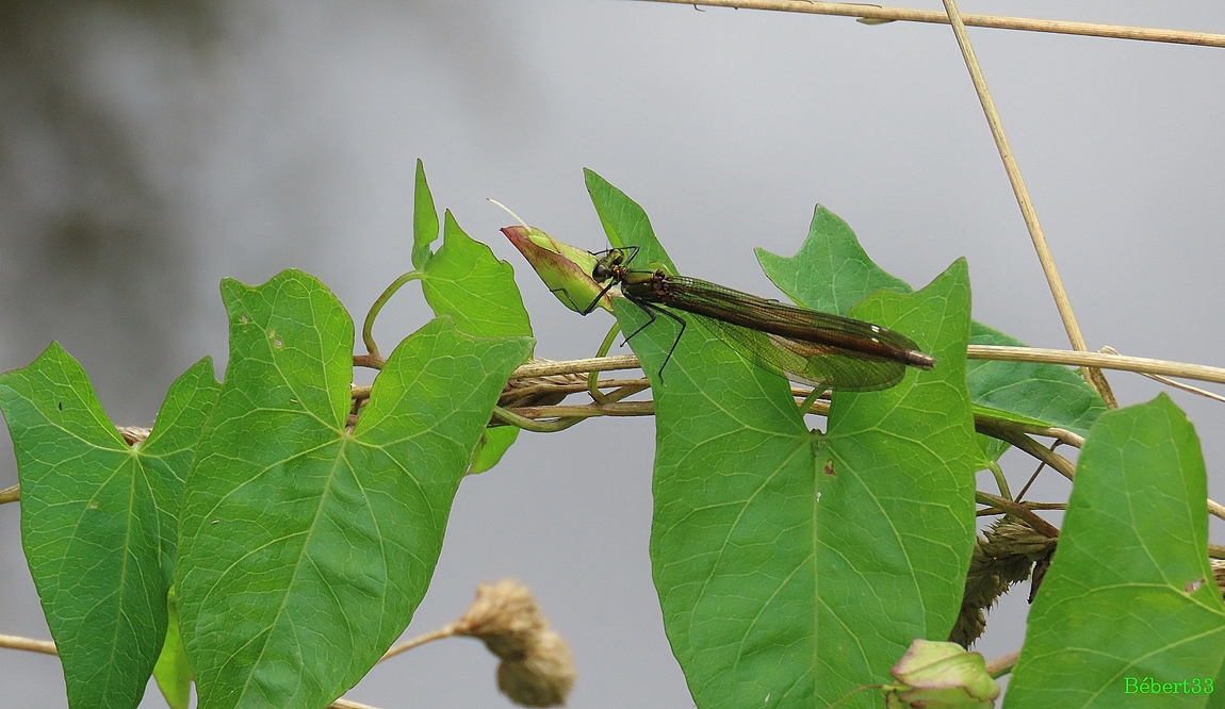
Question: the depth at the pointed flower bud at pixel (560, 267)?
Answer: Looks like 5.9 in.

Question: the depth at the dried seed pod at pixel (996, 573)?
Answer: Looks like 6.0 in.

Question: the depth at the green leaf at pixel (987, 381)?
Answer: Looks like 6.6 in.

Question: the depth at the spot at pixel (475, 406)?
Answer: Looks like 5.3 in.

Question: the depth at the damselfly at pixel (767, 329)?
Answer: Looks like 5.7 in.

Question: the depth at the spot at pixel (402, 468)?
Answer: Looks like 5.4 in.

